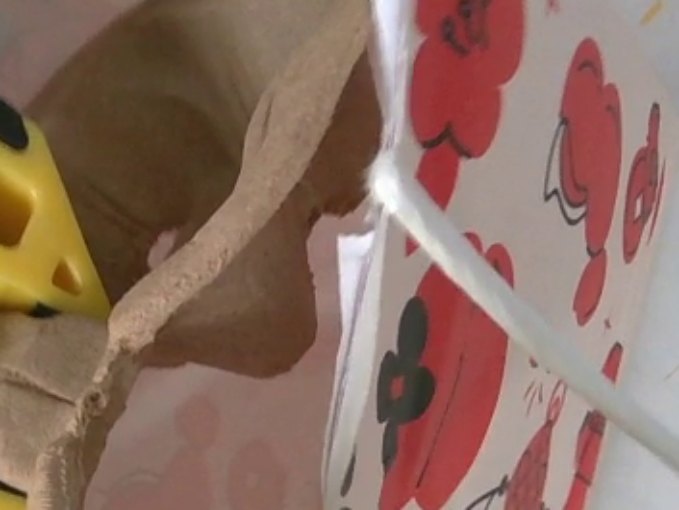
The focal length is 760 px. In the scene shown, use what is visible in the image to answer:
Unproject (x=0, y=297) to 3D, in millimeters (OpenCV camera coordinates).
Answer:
(-54, 7, 116)

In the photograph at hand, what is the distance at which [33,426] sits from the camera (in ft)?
0.34

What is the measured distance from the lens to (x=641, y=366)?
328 mm

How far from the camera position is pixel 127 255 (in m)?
0.17

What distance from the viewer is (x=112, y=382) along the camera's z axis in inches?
3.90

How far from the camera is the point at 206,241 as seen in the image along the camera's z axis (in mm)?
101

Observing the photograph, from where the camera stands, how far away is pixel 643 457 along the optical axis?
322mm

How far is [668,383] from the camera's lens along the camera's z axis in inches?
12.78

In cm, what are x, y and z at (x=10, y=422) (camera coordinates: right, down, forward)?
(-4.8, 2.4, 10.5)

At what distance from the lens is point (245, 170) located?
10.6 centimetres

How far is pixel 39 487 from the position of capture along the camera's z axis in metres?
0.10

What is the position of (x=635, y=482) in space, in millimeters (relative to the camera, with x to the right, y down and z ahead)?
(125, 96, 321)
